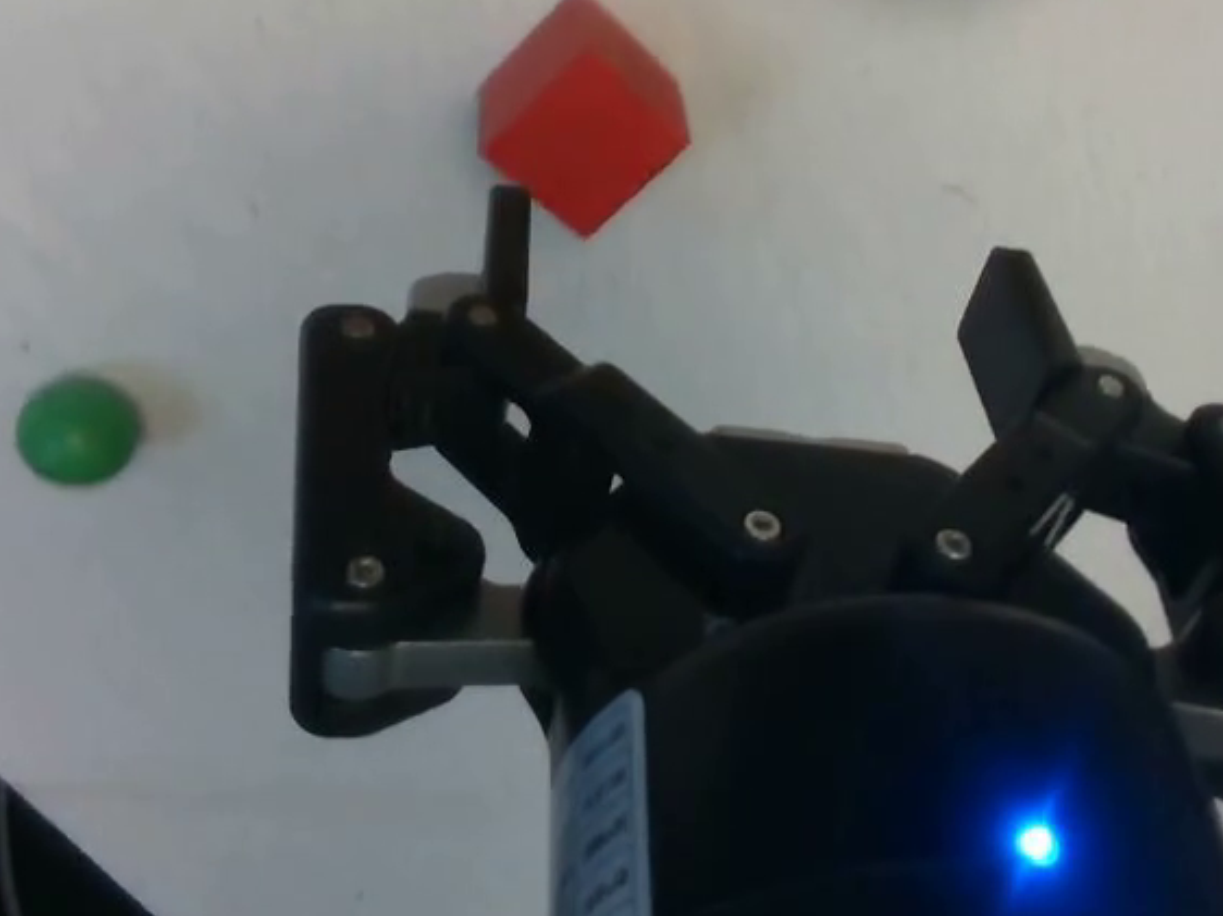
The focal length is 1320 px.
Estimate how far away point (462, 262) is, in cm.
49.9
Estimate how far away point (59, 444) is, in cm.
50.0
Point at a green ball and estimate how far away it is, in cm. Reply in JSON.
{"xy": [75, 429], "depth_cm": 50.0}
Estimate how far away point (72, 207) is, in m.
0.48
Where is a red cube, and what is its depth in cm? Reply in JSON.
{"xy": [579, 112], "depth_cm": 40.9}
